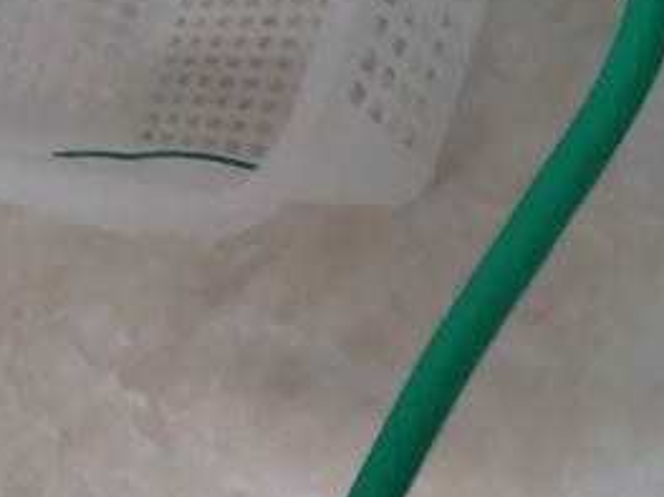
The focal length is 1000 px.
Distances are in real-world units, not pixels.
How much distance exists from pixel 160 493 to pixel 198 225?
17.5 centimetres

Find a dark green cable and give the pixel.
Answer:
(526, 230)

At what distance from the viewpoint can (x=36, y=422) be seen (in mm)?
485

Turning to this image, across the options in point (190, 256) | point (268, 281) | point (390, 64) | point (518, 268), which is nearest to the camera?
point (518, 268)

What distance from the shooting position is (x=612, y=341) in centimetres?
30.6

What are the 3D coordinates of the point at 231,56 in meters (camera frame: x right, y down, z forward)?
(-0.046, -0.085, 0.450)

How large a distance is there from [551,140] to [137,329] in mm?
211

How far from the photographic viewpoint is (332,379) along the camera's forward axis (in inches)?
14.64

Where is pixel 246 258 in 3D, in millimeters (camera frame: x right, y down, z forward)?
(-36, 5, 418)

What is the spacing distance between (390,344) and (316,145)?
11.7cm

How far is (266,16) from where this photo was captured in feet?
1.450

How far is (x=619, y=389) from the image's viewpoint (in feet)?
0.985

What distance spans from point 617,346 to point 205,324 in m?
0.185

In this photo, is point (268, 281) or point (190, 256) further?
point (190, 256)

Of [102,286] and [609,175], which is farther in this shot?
[102,286]

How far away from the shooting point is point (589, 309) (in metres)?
0.314

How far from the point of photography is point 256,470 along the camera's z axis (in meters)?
0.383

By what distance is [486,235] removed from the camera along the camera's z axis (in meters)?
0.346
